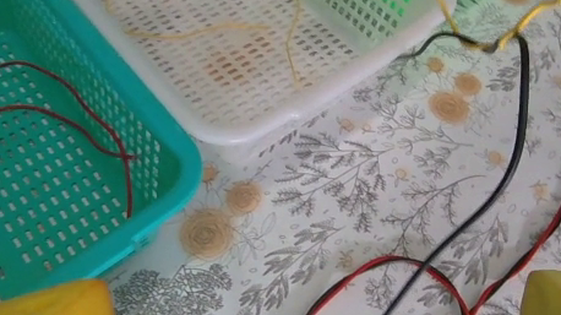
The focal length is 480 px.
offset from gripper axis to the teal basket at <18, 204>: left: 227 mm, down: 144 mm
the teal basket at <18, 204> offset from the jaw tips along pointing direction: 233 mm
